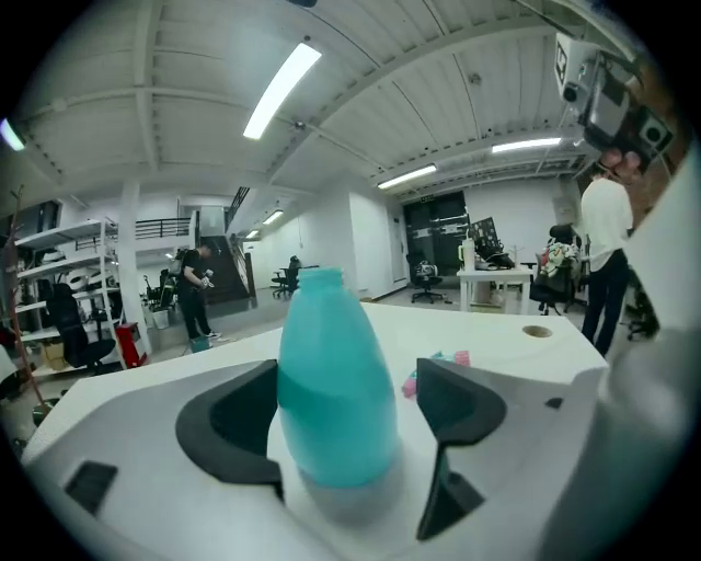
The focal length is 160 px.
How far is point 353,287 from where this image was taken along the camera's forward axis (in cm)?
347.9

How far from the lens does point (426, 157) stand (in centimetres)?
266.9

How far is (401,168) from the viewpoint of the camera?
307.6 cm

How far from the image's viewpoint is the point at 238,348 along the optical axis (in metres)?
0.310

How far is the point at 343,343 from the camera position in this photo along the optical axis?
0.211 ft

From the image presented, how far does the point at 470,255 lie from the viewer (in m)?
1.228

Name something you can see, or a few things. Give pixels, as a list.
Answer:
- bottle (335, 384)

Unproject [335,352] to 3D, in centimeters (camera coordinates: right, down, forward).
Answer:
(-0.5, 2.9, 6.3)

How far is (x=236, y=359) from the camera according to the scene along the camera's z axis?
269mm

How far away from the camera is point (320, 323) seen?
6.5 centimetres
